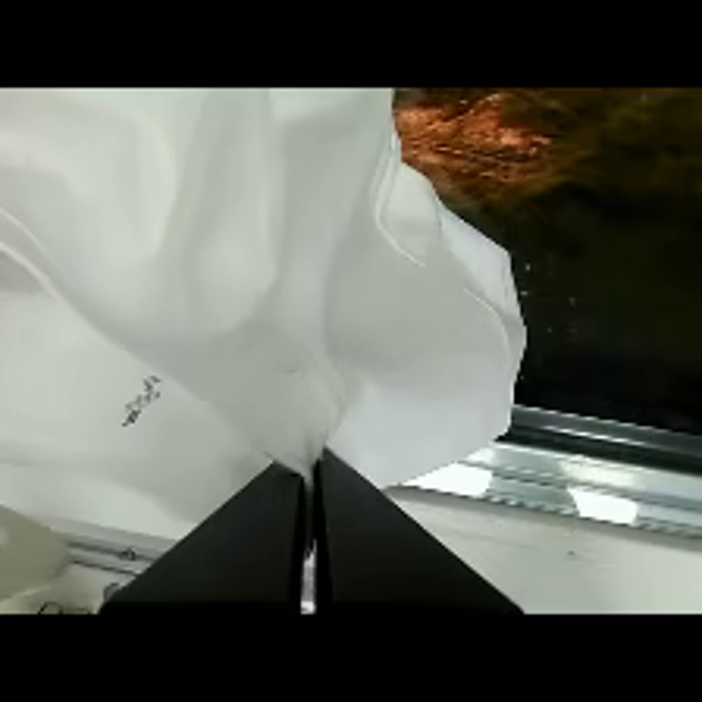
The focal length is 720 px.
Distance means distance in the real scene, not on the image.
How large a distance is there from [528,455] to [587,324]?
83mm

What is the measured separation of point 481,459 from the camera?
1.389ft

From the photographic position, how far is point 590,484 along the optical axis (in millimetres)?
417

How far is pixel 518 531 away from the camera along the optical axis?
43.7 centimetres

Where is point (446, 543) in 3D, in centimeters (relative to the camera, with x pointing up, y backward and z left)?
(-9.7, -45.0, -8.8)

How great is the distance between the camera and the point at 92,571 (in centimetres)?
50.5

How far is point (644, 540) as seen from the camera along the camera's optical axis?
42.4cm

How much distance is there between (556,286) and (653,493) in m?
0.136

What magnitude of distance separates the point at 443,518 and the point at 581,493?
3.22 inches

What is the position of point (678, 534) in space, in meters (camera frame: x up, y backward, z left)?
(-0.085, -0.419, -0.216)

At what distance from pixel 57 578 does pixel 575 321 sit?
0.385 m

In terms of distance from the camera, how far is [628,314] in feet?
1.243

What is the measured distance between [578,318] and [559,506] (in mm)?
115

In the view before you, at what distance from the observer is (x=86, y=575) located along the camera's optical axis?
507mm

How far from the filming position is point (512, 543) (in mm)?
441

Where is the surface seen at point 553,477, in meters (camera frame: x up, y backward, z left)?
(-0.052, -0.419, -0.144)

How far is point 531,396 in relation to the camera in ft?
1.326
